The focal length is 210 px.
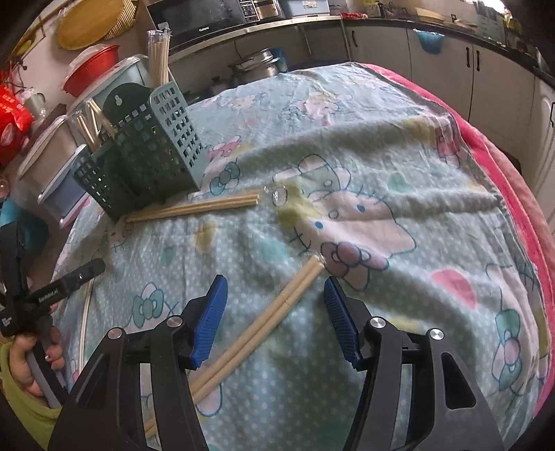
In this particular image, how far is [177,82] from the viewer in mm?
883

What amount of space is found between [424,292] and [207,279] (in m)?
0.14

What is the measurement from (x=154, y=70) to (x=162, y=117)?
7.1 cm

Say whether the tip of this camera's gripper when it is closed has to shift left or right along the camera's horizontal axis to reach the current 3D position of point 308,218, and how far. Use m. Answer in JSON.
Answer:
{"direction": "right", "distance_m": 0.023}

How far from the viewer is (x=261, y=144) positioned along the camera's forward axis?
0.24m

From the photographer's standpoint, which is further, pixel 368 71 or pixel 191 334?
pixel 368 71

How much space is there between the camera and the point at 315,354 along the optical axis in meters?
0.10

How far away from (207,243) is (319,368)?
128mm

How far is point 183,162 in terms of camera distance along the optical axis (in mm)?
205

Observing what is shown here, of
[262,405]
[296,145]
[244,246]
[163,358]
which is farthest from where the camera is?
[296,145]

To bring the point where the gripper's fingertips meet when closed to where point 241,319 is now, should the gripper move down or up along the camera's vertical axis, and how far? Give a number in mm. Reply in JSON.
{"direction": "down", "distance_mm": 20}

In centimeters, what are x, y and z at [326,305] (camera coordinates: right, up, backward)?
(2.8, -4.3, -11.0)

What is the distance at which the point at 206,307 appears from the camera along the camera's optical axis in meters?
0.09

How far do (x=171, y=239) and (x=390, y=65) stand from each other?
149.5 cm

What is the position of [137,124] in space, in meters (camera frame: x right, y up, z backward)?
(-0.137, 0.103, -0.161)

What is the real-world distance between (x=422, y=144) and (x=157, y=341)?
25.6 centimetres

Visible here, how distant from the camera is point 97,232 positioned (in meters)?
0.26

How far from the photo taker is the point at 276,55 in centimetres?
85.6

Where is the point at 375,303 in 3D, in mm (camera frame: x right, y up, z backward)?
(56, -42, -105)

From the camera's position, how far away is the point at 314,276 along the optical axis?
4.81 inches

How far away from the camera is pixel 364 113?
9.14 inches

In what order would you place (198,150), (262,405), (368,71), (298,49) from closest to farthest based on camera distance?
1. (262,405)
2. (198,150)
3. (368,71)
4. (298,49)

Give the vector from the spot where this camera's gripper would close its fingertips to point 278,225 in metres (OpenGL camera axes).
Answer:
(0.001, 0.038, -0.033)

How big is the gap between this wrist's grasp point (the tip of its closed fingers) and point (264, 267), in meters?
0.02

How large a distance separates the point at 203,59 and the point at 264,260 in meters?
1.29

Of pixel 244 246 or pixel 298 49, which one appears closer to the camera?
pixel 244 246

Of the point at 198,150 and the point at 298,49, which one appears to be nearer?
the point at 198,150
